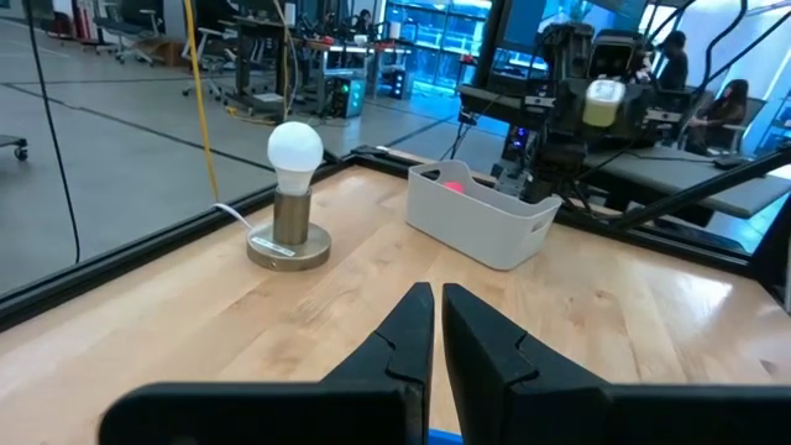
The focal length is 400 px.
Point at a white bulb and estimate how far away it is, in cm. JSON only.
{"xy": [294, 150], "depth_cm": 41.1}
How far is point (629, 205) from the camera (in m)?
0.915
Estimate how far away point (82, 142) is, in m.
2.886
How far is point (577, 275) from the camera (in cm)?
55.8
